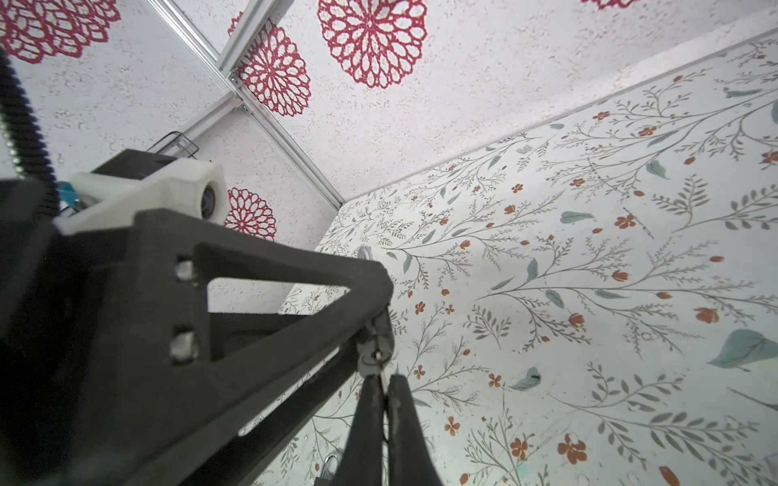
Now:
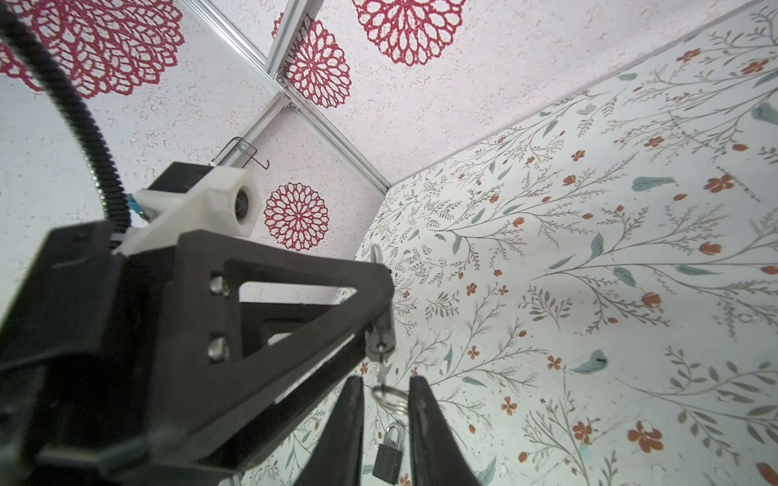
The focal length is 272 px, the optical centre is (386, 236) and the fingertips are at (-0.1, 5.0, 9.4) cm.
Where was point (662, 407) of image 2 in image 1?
[585, 419]
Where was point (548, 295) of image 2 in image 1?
[490, 315]
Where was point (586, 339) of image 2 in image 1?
[523, 357]
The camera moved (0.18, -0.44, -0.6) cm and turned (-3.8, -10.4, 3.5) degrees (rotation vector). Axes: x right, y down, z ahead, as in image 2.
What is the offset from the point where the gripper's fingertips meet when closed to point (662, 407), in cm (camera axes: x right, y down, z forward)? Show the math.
In image 1: (585, 419)
Lens distortion: small
Without the rotation = (585, 419) rotated by (3.8, 10.4, -3.5) degrees = (674, 407)
Parallax in x = 674 - 662 = 12 px
Pixels from centre = 674 - 386 = 288 px
Depth = (focal length * move right - pixels from centre * move ahead) / parallax = (272 * 0.18 - 288 * (-0.6)) / 12 = (48.96 - (-172.8)) / 12 = 221.76 / 12 = 18.5 cm
Right of the camera ~ 18.8 cm
Down from the camera ~ 10.9 cm
From the fingertips = (right, down, depth) - fingertips = (18.8, 10.9, 18.5) - (-0.1, 5.0, 9.4) = (18.9, 5.9, 9.1) cm
Would closing now pinch that exact spot? no
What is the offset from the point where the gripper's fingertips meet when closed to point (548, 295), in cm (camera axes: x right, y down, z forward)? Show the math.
In image 1: (490, 315)
Lens distortion: small
Without the rotation = (490, 315) rotated by (3.8, 10.4, -3.5) degrees = (554, 294)
Parallax in x = 554 - 548 = 6 px, too small to triangulate
Estimated depth ~ 27.8 cm
Right of the camera ~ 16.5 cm
Down from the camera ~ 5.7 cm
From the fingertips = (right, down, depth) - fingertips = (16.5, 5.7, 27.8) - (-0.1, 5.0, 9.4) = (16.6, 0.7, 18.4) cm
Would closing now pinch that exact spot? no
